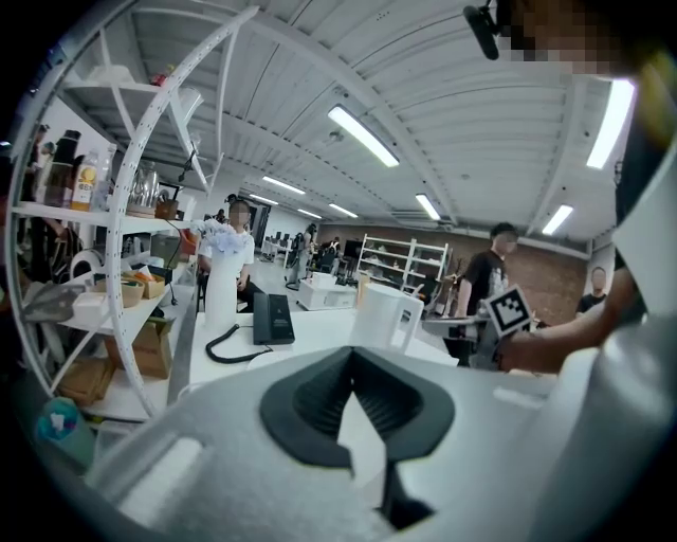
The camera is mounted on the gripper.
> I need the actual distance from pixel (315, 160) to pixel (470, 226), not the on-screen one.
13.5 feet
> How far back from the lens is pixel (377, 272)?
14.1 feet
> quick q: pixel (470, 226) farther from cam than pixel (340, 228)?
No
